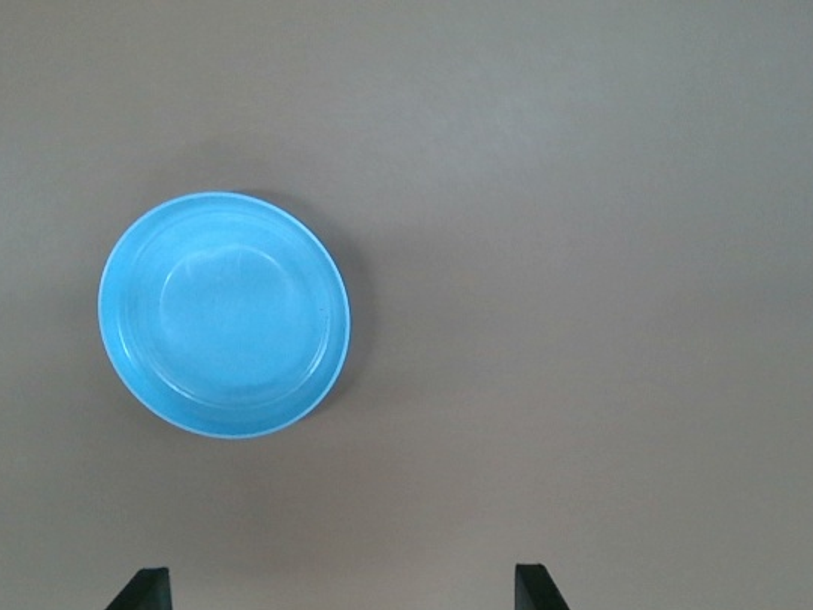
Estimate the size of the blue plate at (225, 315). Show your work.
True span ≈ 19.8 cm
Edge pixels: (98, 315), (350, 315)
Apparent span = 350 - 98 = 252 px
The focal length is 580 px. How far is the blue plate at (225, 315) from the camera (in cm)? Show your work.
Distance = focal length · true span / apparent span = 580 · 19.8 / 252 = 45.6 cm
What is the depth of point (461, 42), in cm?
42.1
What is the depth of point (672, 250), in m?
0.463
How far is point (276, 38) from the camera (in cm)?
42.1
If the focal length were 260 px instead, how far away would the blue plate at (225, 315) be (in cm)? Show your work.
Distance = focal length · true span / apparent span = 260 · 19.8 / 252 = 20.4 cm
